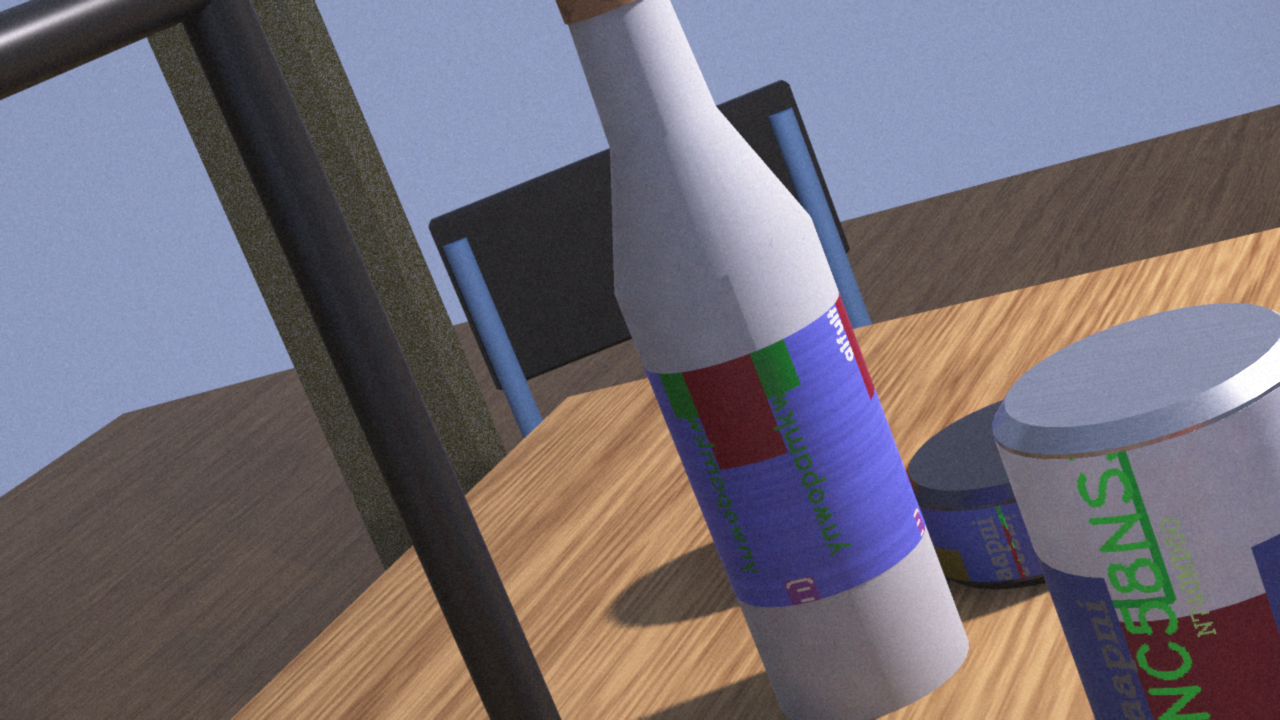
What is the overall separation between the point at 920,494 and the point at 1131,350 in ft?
0.739

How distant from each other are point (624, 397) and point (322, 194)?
1.748 feet

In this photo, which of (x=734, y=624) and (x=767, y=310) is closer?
(x=767, y=310)

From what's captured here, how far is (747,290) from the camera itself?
0.564m

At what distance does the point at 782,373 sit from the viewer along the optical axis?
57.0 cm

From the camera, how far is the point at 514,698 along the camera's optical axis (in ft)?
1.713

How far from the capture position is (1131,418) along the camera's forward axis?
39.8 cm

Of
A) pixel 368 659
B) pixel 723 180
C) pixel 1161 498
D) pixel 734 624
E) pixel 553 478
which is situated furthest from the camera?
pixel 553 478

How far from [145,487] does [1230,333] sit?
530.0cm

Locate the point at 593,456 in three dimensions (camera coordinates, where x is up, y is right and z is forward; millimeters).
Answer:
(-44, -21, 944)

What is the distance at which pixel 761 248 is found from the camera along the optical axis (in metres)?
0.565

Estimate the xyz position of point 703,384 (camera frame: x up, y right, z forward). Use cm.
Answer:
(-0.7, 1.8, 57.4)

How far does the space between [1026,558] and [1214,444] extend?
24.3cm

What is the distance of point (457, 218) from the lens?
7.367ft

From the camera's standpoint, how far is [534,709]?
1.720 feet

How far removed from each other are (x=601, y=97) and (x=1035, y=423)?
199mm

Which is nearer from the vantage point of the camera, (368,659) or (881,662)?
(881,662)

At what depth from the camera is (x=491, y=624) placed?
0.518 metres

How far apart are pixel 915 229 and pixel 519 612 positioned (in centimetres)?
428.4

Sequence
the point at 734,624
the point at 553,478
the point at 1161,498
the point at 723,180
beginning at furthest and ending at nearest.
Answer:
the point at 553,478, the point at 734,624, the point at 723,180, the point at 1161,498

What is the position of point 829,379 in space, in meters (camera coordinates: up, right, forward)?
(-0.005, 0.053, 0.577)

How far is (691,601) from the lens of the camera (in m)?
0.734
